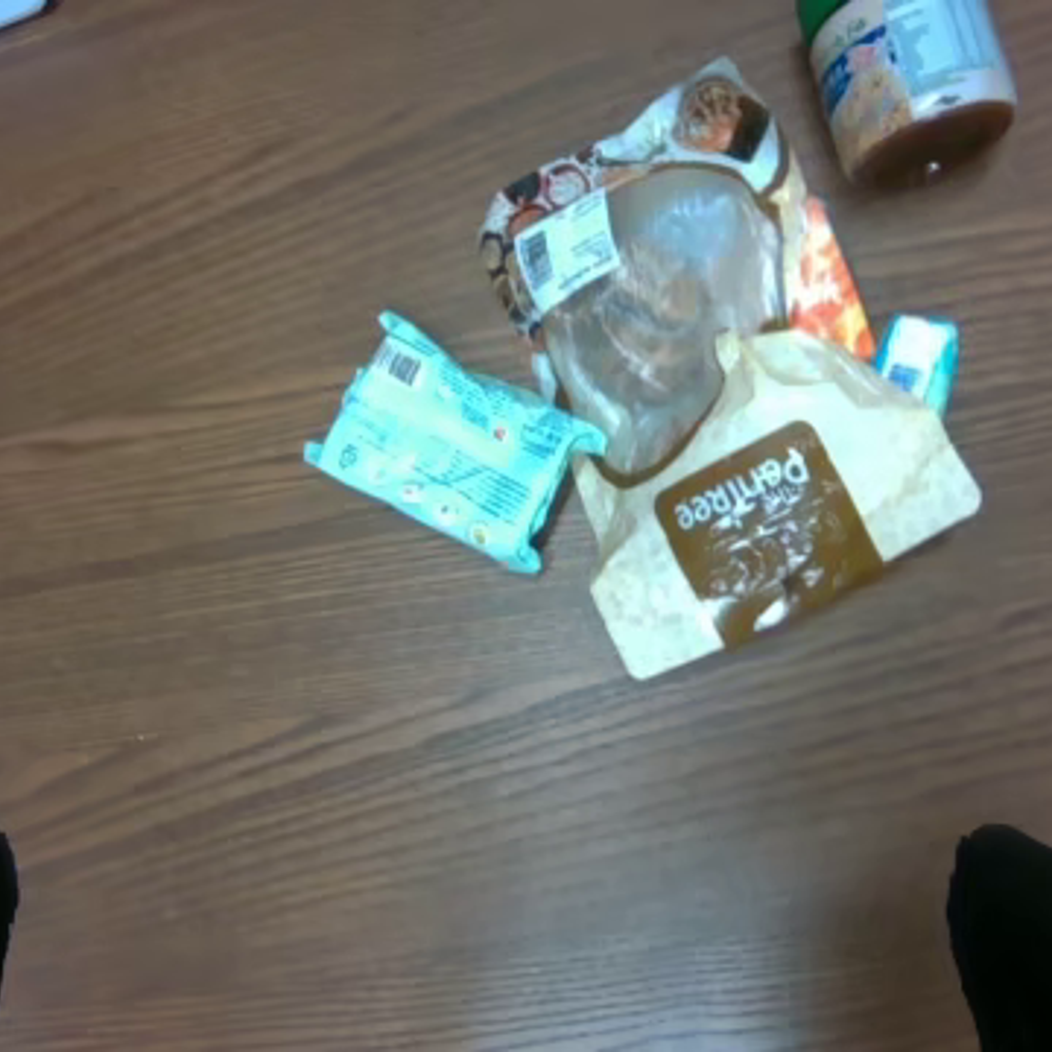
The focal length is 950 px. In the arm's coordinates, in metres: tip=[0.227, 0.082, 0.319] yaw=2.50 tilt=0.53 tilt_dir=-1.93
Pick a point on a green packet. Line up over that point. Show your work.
Green packet: at (454, 442)
Where the gripper would land: (623, 660)
Offset right in the image ≈ -0.074 m
Offset up in the image ≈ 0.094 m
Image right, in the arm's axes = (cos(yaw), sin(yaw)) = (cos(2.50), sin(2.50)) = (-0.801, 0.598)
Image up, in the arm's axes = (-sin(yaw), cos(yaw)) = (-0.598, -0.801)
Move = offset right × image right + offset up × image up = -0.074 × (-0.801, 0.598) + 0.094 × (-0.598, -0.801) = (0.003, -0.120) m
Goal = tip + move = (0.227, 0.082) + (0.003, -0.120) = (0.230, -0.038) m
Length of the move = √(0.003² + (-0.120)²) = 0.120 m
Lined up already (within 0.02 m)? 0.120 ≥ 0.02, so no
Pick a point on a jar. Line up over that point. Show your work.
Jar: at (913, 77)
Where the gripper would land: (623, 660)
Offset right in the image ≈ 0.110 m
Offset up in the image ≈ 0.219 m
Image right, in the arm's axes = (cos(yaw), sin(yaw)) = (cos(2.50), sin(2.50)) = (-0.801, 0.598)
Image up, in the arm's axes = (-sin(yaw), cos(yaw)) = (-0.598, -0.801)
Move = offset right × image right + offset up × image up = 0.110 × (-0.801, 0.598) + 0.219 × (-0.598, -0.801) = (-0.219, -0.110) m
Goal = tip + move = (0.227, 0.082) + (-0.219, -0.110) = (0.008, -0.028) m
Length of the move = √((-0.219)² + (-0.110)²) = 0.245 m
Lined up already (within 0.02 m)? 0.245 ≥ 0.02, so no
